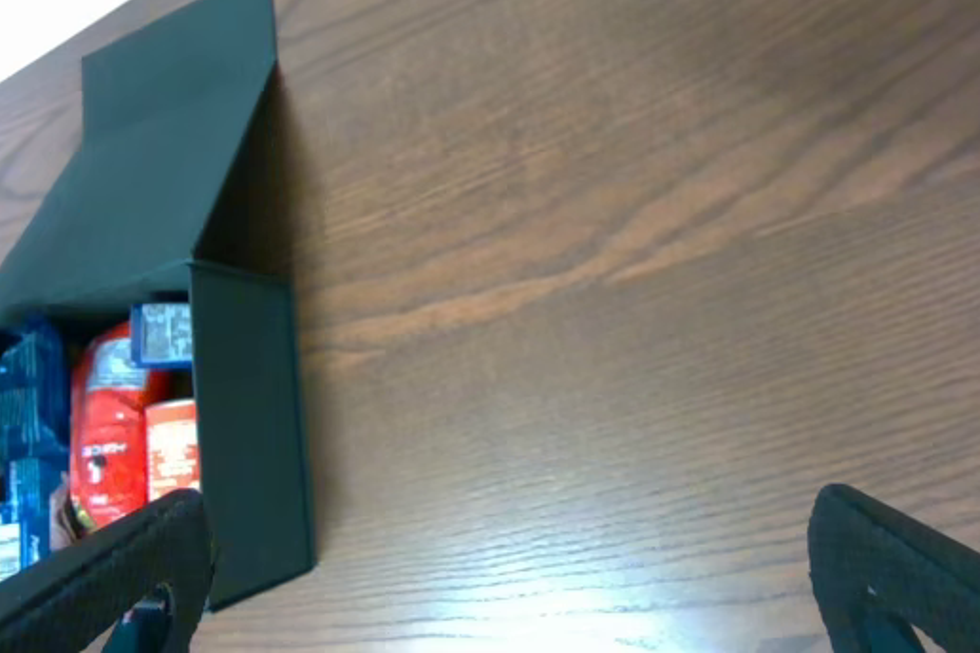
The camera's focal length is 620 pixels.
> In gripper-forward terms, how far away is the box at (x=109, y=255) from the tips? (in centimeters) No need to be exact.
About 28 cm.
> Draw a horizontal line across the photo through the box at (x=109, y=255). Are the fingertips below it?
Yes.
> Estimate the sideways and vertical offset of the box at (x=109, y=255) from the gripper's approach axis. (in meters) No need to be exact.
Go 0.24 m left and 0.05 m down.
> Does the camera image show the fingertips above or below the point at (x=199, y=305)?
The fingertips appear below the point at (x=199, y=305) in the camera image.
